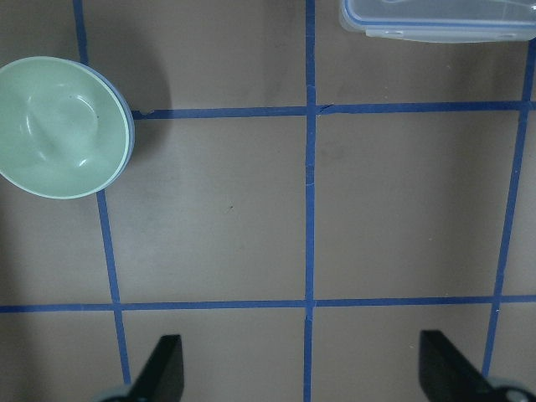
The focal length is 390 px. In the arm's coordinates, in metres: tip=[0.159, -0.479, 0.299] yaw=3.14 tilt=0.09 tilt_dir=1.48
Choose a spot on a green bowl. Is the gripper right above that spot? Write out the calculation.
Green bowl: at (68, 123)
Going straight down, the gripper lands at: (282, 198)
Offset right in the image ≈ -0.236 m
Offset up in the image ≈ 0.093 m
Image right, in the arm's axes = (cos(yaw), sin(yaw)) = (cos(3.14), sin(3.14)) = (-1.000, 0.002)
Image up, in the arm's axes = (-sin(yaw), cos(yaw)) = (-0.002, -1.000)
Move = offset right × image right + offset up × image up = -0.236 × (-1.000, 0.002) + 0.093 × (-0.002, -1.000) = (0.236, -0.093) m
New position = tip + move = (0.159, -0.479) + (0.236, -0.093) = (0.395, -0.572) m
Length of the move = √(0.236² + (-0.093)²) = 0.254 m
Lined up (within 0.02 m)? 0.254 ≥ 0.02, so no
